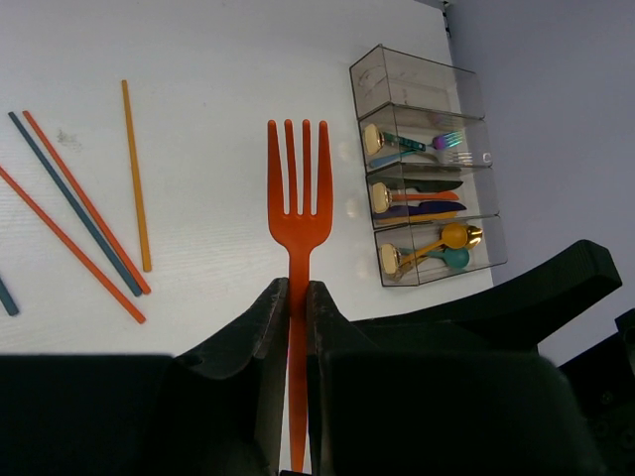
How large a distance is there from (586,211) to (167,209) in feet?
2.004

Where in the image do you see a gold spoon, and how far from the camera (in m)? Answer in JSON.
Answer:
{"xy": [458, 236], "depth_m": 0.601}

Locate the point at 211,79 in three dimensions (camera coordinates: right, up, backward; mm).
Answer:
(-113, 183, -428)

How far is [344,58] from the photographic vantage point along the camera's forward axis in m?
0.547

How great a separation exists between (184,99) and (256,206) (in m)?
0.136

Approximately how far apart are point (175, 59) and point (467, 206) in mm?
502

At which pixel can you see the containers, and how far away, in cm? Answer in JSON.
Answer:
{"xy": [427, 168], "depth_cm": 58.5}

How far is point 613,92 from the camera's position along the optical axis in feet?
1.817

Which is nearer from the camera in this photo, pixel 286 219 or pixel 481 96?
pixel 286 219

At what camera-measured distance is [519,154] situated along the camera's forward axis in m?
0.667

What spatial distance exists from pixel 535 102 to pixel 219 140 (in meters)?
0.530

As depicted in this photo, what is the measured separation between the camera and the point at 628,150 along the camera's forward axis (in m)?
0.549

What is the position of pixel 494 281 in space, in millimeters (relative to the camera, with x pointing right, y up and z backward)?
(336, -68, -715)

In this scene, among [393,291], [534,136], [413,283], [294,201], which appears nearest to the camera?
[294,201]

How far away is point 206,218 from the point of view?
1.334 feet

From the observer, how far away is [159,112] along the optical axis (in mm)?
391

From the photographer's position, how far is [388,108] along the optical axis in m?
0.500

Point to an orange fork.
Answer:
(296,188)

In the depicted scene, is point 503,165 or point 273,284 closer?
point 273,284

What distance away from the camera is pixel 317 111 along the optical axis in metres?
0.507
